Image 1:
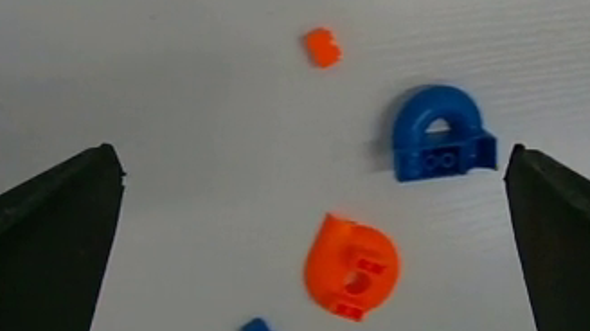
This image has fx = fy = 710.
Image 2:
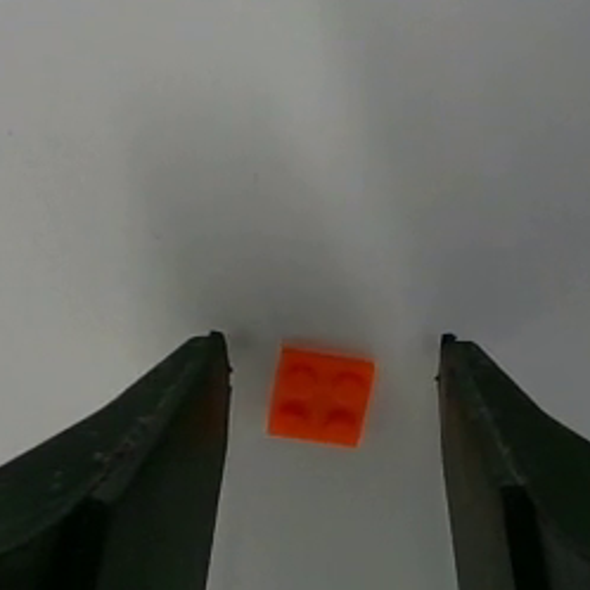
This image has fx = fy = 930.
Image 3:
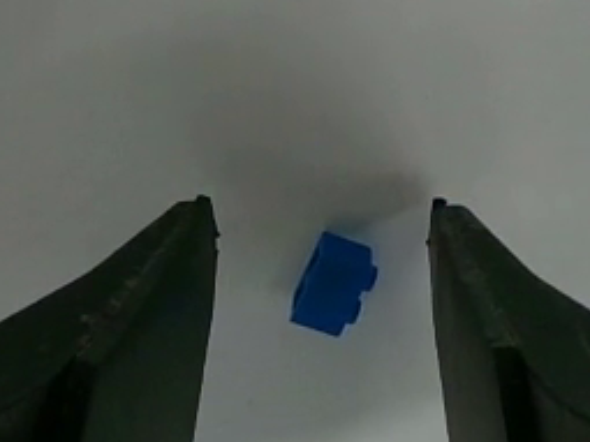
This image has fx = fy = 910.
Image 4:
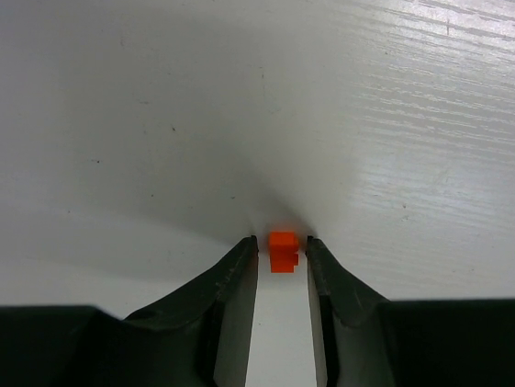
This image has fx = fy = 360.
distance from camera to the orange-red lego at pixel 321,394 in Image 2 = 157 millimetres
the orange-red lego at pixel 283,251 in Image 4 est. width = 12 millimetres
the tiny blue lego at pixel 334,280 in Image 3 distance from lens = 161 millimetres
